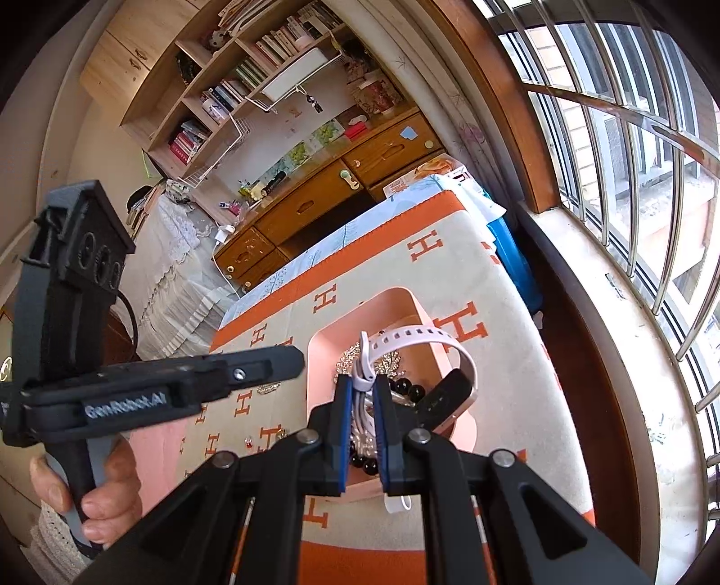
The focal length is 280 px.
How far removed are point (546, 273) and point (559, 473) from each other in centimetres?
92.6

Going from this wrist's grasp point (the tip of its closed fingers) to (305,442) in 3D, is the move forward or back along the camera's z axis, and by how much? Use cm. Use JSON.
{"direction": "back", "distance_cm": 5.4}

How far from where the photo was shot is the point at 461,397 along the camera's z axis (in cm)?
13.2

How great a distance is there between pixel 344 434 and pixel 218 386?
2.35 inches

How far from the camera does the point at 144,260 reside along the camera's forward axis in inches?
54.49

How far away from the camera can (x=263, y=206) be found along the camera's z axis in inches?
43.60

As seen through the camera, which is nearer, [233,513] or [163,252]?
[233,513]

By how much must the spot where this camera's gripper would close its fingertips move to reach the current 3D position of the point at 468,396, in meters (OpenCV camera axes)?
(0.055, 0.008, 0.001)

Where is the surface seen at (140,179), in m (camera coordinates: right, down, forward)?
(-1.453, -0.862, 1.223)

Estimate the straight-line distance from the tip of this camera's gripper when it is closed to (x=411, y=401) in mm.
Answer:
108

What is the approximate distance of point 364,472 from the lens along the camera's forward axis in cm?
21.0

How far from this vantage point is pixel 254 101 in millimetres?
883

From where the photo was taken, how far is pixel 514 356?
198 millimetres

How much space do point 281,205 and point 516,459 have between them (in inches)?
45.71

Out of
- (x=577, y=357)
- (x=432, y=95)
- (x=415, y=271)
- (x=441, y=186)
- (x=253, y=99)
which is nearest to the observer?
(x=415, y=271)

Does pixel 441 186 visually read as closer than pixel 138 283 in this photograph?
Yes

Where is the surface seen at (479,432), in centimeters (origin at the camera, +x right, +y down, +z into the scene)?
(8.9, 9.2, 18.0)

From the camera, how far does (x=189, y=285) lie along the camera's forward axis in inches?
49.79

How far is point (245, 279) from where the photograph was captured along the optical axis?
133.4 centimetres

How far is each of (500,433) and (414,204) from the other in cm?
39.0

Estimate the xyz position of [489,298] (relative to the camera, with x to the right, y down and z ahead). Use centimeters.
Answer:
(12.4, -1.2, 24.6)

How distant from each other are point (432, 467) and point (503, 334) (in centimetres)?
18.5

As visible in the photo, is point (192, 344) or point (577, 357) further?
point (192, 344)

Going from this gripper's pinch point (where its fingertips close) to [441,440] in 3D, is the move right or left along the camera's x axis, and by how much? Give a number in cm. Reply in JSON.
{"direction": "right", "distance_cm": 2.4}

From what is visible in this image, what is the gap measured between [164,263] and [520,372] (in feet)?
5.71

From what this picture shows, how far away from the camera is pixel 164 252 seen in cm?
128.1

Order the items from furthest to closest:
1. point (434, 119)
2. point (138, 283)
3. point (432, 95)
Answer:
point (138, 283)
point (434, 119)
point (432, 95)
